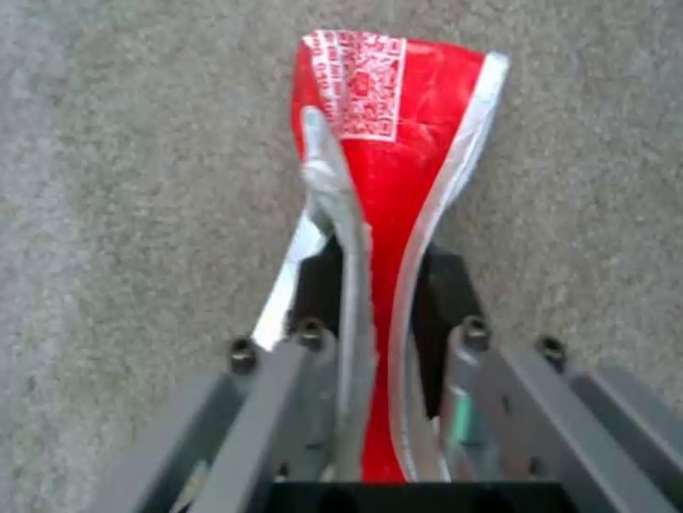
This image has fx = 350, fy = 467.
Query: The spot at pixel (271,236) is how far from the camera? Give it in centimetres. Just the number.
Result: 13.4
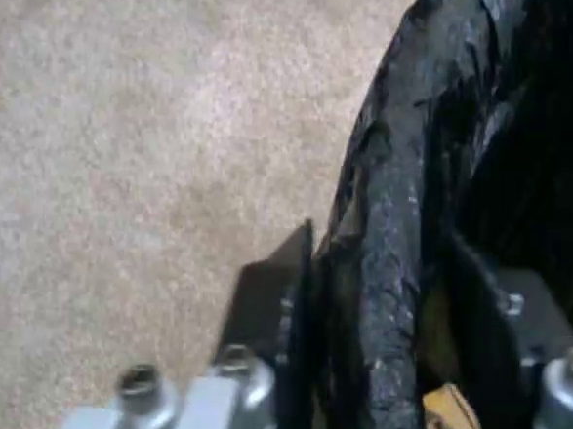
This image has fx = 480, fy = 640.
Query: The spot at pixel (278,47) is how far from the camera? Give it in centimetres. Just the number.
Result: 55.8
